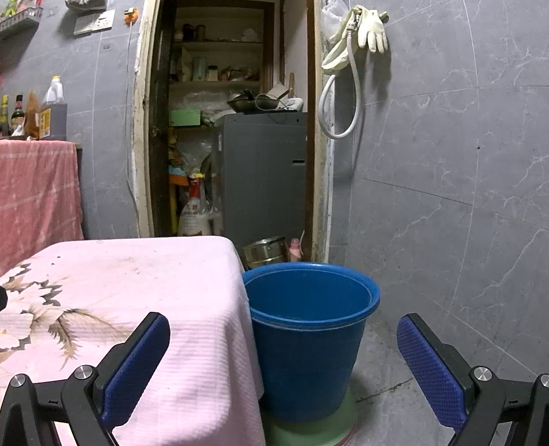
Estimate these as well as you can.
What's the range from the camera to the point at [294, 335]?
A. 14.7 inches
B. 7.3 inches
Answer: A.
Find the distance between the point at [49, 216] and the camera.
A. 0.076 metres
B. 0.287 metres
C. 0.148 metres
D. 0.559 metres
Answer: D.
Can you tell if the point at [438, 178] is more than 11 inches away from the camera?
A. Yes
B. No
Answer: A.
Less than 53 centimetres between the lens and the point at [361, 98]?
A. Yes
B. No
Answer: B.
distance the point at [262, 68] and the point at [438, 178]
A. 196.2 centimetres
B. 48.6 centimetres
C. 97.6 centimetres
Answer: A.
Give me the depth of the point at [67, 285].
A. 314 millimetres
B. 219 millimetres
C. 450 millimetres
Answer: A.
